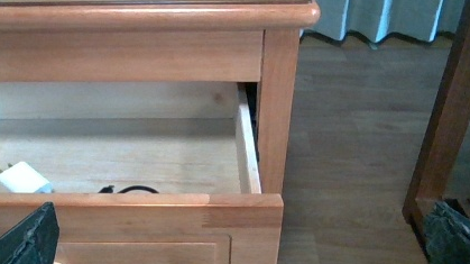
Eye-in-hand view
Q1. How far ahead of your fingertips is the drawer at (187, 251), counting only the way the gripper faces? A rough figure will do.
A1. 0.18 m

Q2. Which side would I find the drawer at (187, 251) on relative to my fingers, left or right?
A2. left

